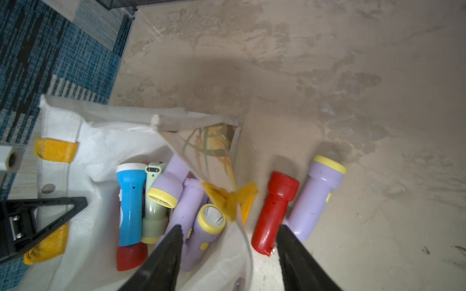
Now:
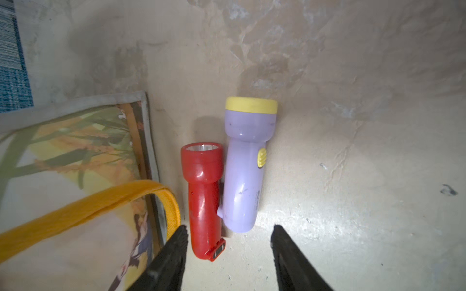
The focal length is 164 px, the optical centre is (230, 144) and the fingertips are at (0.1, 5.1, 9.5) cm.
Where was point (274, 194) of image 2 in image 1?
[321, 223]
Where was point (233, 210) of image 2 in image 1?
[302, 223]
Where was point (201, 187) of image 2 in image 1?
[280, 201]
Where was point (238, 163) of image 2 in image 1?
[315, 195]
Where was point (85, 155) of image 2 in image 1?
[224, 154]
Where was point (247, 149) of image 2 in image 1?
[323, 189]
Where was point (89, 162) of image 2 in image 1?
[226, 159]
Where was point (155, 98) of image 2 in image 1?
[247, 129]
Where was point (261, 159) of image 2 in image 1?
[329, 198]
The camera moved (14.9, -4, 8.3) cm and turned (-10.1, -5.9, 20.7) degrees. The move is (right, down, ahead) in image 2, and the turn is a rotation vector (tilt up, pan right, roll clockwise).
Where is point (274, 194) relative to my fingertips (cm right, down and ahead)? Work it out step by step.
Match in image 1: (321, 223)
Lens distortion: small
Corrected for the turn = (321, 223) rotated by (10.1, 5.9, -20.7) degrees = (357, 155)
Shift in x = 357 - 274 = 83 px
Pixels from centre = 357 - 230 = 127 px
Depth = (focal length * move right - pixels from centre * move ahead) / shift = (164 * 14.9 - 127 * 8.3) / 83 = (2443.6 - 1054.1) / 83 = 1389.5 / 83 = 16.7 cm
Right of the camera ~ 4.5 cm
Down from the camera ~ 4.8 cm
From the fingertips = (right, down, depth) - fingertips = (4.5, 4.8, 16.7) - (0.1, 5.1, 9.5) = (4.4, -0.3, 7.2) cm
If I closed now, would that point be between the fingertips? no
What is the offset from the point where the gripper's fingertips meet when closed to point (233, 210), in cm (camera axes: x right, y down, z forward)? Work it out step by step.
Match in image 1: (302, 223)
Lens distortion: small
Corrected for the turn = (302, 223) rotated by (10.1, 5.9, -20.7) degrees = (337, 161)
Shift in x = 337 - 233 = 104 px
Pixels from centre = 337 - 230 = 107 px
Depth = (focal length * move right - pixels from centre * move ahead) / shift = (164 * 14.9 - 107 * 8.3) / 104 = (2443.6 - 888.1) / 104 = 1555.5 / 104 = 15.0 cm
Right of the camera ~ 0.3 cm
Down from the camera ~ 5.6 cm
From the fingertips = (right, down, depth) - fingertips = (0.3, 5.6, 15.0) - (0.1, 5.1, 9.5) = (0.2, 0.5, 5.5) cm
If I closed now, would that point be between the fingertips? no
